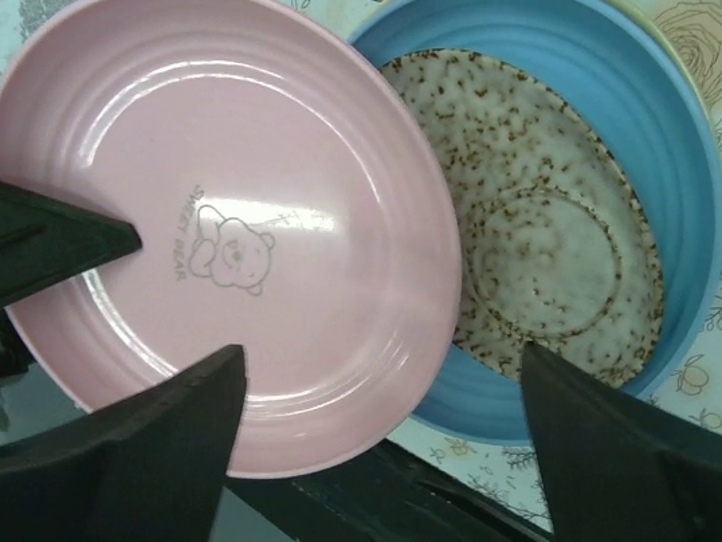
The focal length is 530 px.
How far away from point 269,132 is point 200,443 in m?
0.13

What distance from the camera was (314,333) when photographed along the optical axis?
0.23 m

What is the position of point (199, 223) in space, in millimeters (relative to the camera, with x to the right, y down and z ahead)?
(-69, -20, 230)

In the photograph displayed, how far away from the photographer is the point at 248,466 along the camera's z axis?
0.23 metres

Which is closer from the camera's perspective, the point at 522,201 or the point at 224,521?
the point at 522,201

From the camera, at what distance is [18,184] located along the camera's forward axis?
222mm

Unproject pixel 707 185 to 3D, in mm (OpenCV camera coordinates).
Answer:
(114, -28, 167)

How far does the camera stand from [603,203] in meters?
0.20

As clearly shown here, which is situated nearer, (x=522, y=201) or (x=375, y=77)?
(x=375, y=77)

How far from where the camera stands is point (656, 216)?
0.621ft

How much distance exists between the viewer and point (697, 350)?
21.1cm

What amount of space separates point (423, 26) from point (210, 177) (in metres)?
0.11

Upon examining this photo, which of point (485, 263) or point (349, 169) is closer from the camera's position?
point (349, 169)

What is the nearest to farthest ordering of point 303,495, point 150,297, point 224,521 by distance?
point 150,297
point 303,495
point 224,521

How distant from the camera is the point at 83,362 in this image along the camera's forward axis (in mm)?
246

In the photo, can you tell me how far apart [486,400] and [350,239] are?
0.10 metres

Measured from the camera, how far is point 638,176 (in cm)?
19.5

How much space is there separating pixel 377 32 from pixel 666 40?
115mm

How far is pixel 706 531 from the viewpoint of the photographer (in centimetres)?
5.9

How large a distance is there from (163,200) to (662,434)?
0.21 m

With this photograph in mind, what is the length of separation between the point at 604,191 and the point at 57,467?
19.6cm

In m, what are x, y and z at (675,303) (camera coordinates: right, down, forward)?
(0.116, 0.012, 0.187)

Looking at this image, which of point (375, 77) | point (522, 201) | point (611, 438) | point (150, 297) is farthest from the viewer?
point (150, 297)
